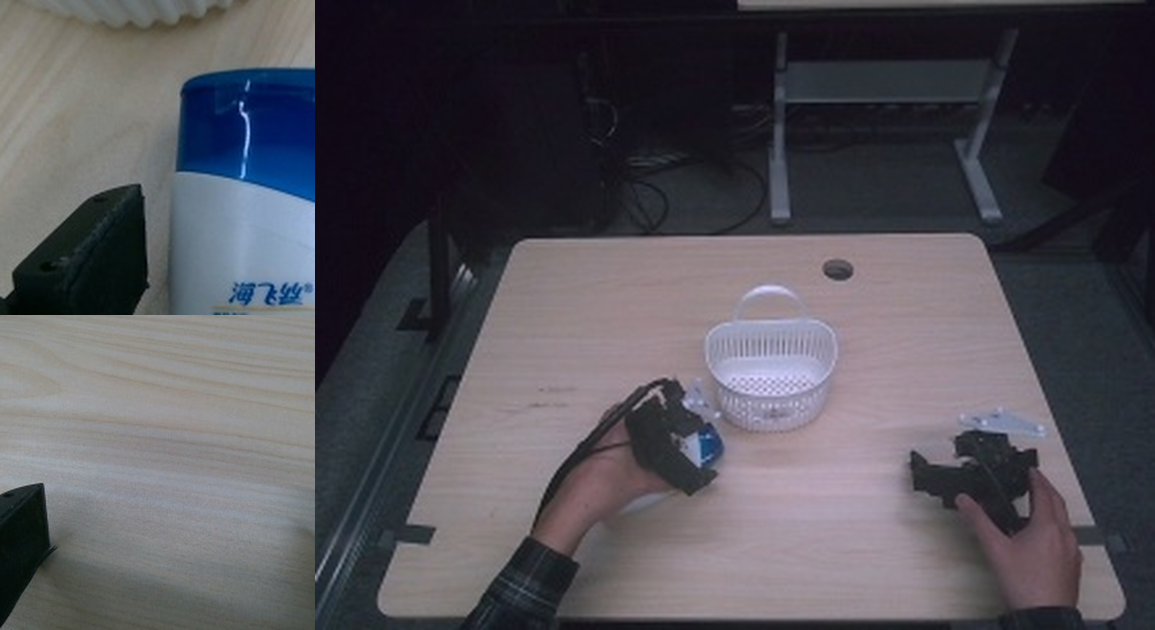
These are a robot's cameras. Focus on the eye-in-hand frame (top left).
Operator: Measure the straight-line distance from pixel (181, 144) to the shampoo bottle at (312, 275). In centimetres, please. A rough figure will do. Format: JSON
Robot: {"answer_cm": 4}
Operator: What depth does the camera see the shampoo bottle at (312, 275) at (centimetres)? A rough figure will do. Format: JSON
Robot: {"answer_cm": 7}
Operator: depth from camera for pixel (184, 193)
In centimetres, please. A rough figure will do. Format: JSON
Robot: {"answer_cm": 9}
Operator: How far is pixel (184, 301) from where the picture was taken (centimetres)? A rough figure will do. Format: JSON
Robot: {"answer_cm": 8}
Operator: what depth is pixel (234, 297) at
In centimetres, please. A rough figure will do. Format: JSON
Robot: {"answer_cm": 8}
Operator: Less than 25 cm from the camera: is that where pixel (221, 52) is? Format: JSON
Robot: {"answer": true}
